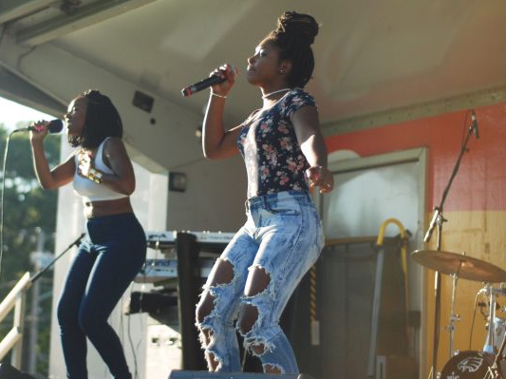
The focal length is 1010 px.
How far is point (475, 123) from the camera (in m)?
6.95
